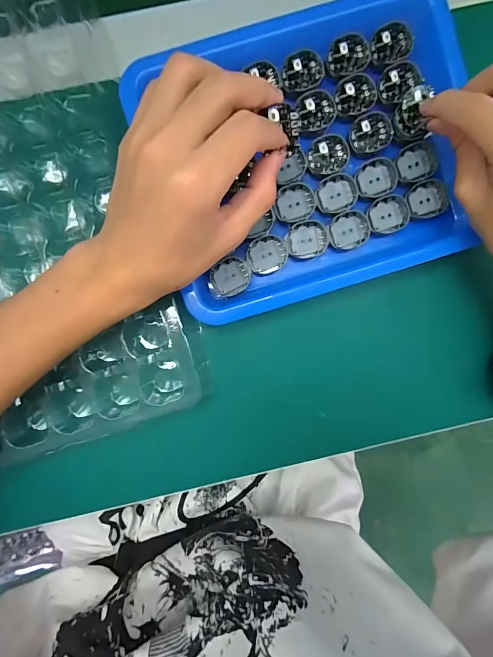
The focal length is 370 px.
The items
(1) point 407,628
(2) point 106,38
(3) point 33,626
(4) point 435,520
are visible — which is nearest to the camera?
(1) point 407,628

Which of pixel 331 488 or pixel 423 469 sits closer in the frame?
pixel 331 488

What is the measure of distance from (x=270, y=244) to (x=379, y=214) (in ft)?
0.260

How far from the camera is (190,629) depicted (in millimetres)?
232

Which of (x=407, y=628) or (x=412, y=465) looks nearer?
(x=407, y=628)

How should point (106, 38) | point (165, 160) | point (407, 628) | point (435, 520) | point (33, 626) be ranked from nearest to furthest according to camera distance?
point (165, 160), point (407, 628), point (106, 38), point (33, 626), point (435, 520)

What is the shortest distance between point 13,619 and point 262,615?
223mm

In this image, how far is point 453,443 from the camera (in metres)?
0.941

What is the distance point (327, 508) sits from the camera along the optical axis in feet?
1.196

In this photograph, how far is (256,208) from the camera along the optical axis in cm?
19.9

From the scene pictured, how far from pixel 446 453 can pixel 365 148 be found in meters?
0.941

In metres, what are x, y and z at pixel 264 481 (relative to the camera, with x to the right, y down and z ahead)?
(0.019, 0.158, 0.378)

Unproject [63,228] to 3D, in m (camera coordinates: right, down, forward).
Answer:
(-0.128, -0.070, 0.256)

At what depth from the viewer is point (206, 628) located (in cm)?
23.1

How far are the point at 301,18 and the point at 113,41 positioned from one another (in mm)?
132

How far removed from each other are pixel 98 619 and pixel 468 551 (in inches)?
11.57

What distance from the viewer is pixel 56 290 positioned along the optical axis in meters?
0.199

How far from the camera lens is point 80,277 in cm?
19.7

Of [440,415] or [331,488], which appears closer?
[440,415]

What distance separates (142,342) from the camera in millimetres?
262

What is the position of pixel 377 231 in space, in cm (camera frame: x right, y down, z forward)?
(9.2, -6.9, 25.8)

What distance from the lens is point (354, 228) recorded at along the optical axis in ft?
0.842

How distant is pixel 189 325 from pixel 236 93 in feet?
0.477
